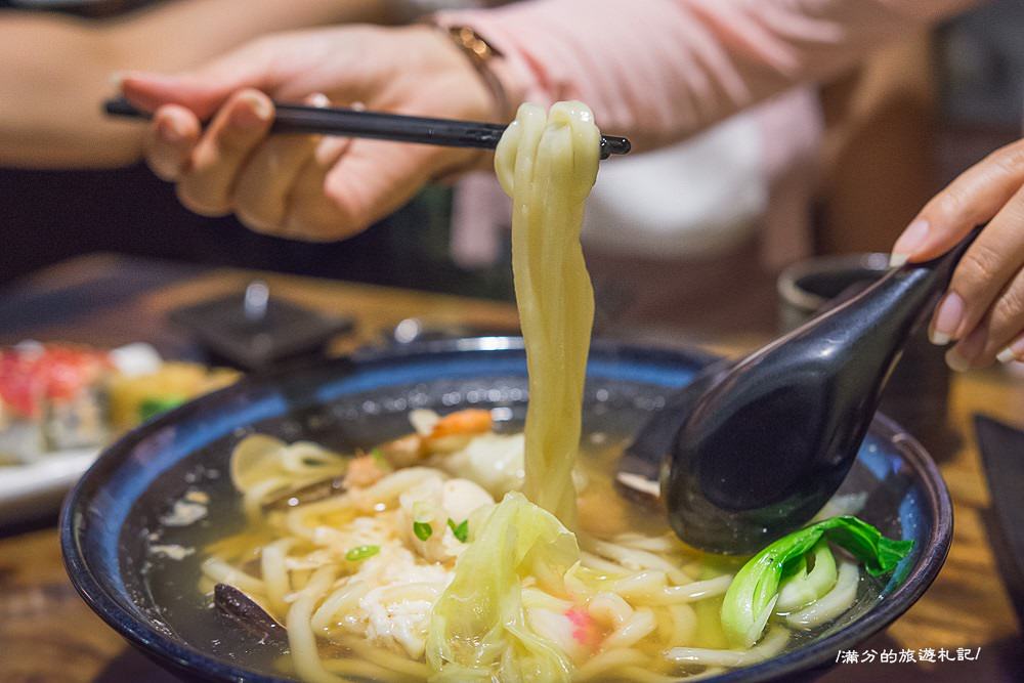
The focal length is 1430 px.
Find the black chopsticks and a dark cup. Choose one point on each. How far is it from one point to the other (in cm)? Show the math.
Black chopsticks: pixel (378, 126), depth ≈ 41.1 cm
Dark cup: pixel (919, 355), depth ≈ 47.9 cm
Difference in the image plane ≈ 18.8 cm
Depth difference = 47.9 - 41.1 = 6.8 cm
Distance = sqrt(difference in the image plane^2 + depth difference^2) = sqrt(18.8^2 + 6.8^2) = 20.0 cm
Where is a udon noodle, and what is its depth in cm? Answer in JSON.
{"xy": [550, 284], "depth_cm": 39.6}
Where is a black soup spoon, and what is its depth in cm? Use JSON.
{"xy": [785, 416], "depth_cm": 38.5}
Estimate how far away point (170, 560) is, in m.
0.404
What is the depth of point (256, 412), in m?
0.464
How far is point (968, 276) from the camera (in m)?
0.385
